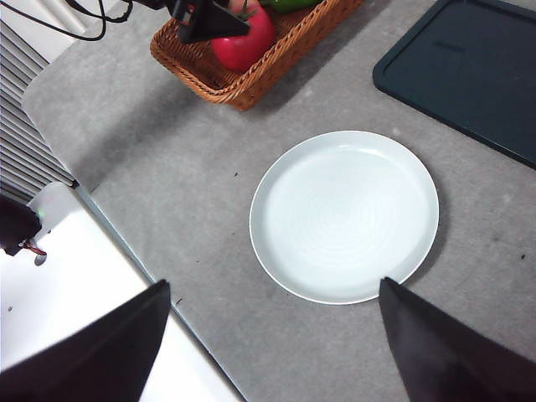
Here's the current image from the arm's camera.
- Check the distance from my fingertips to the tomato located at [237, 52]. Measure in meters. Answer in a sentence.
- The distance separating the tomato located at [237, 52] from the fingertips is 0.416 meters.
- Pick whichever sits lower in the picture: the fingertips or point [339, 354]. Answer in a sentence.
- Point [339, 354] is lower in the picture.
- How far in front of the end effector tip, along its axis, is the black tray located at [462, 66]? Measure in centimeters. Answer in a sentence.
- The fingertips would come level with the black tray located at [462, 66] after a forward move of 33.2 centimeters.
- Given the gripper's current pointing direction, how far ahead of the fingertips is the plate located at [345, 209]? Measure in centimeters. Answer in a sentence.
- Along the tool axis, the plate located at [345, 209] sits beyond the tool tip by 25.3 centimeters.
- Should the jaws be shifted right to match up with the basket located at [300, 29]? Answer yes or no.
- Yes.
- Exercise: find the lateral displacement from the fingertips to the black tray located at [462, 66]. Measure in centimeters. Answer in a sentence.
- The arm's lateral step to align the jaws with the black tray located at [462, 66] is 20.4 centimeters to the right.
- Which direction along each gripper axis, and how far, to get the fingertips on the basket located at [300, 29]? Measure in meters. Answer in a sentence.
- The gripper should go 0.029 meters to the right, 0.097 meters up and 0.372 meters forward.
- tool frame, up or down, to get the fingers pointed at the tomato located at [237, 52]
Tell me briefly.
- It's up.
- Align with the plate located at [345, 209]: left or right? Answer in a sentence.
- Compared with the jaws, the plate located at [345, 209] is off to the right.
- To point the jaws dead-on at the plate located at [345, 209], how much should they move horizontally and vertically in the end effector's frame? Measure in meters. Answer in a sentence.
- It's 0.072 meters to the right and 0.077 meters down in the gripper's frame.
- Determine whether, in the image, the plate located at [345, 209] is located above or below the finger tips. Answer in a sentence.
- The plate located at [345, 209] appears above the finger tips in the image.
